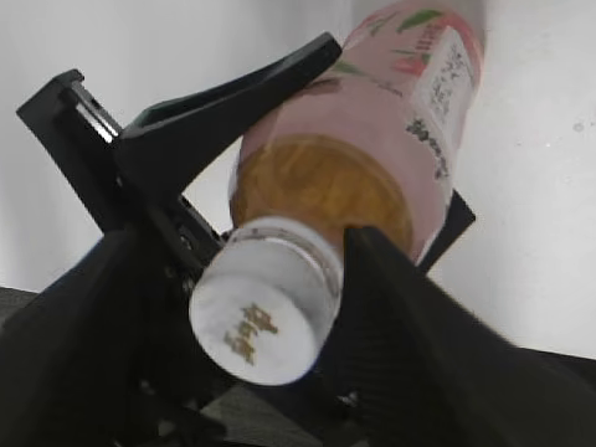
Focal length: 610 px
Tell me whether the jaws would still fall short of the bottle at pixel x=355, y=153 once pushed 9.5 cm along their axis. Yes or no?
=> No.
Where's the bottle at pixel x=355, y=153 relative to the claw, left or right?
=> right
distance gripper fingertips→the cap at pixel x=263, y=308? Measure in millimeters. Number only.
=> 14
